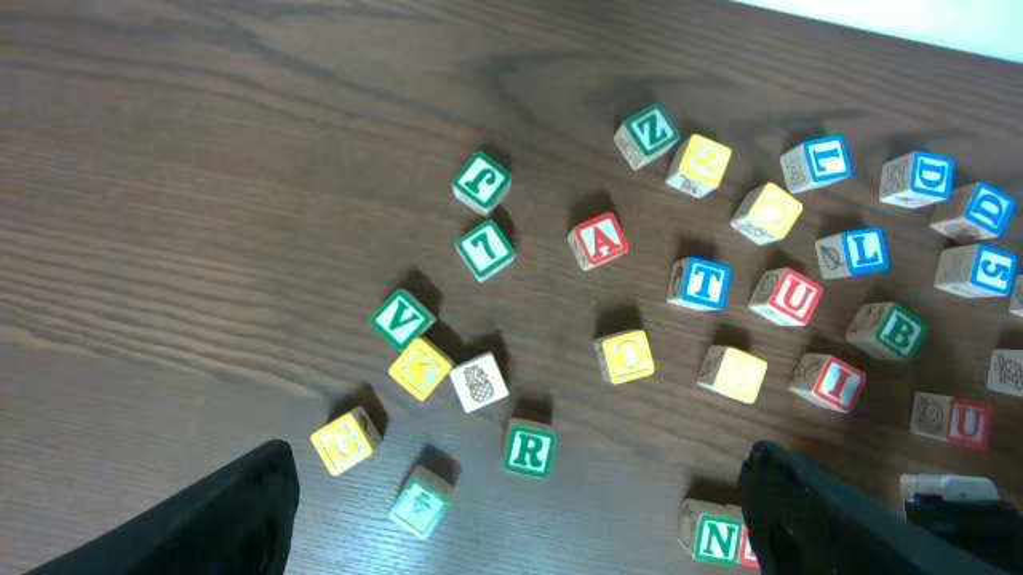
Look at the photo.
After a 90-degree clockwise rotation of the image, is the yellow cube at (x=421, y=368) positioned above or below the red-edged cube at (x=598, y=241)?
Above

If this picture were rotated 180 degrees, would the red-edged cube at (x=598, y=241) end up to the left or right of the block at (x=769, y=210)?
Right

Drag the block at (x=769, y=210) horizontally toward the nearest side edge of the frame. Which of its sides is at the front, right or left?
Right

